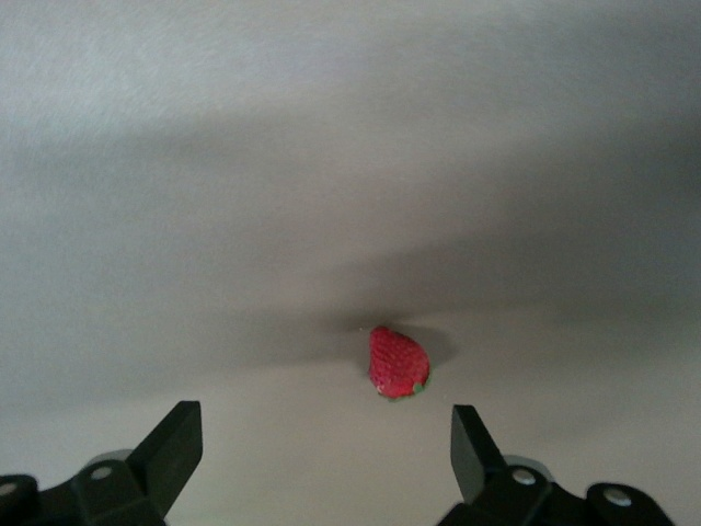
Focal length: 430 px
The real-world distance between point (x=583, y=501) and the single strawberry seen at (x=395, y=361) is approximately 4.4 inches.
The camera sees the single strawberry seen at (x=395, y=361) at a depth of 8.2 inches.
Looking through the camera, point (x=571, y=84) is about 6.8 inches away.
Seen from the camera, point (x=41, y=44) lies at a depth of 6.4 inches.
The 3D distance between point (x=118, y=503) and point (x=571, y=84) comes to 8.0 inches.
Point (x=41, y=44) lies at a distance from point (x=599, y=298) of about 10.7 inches.
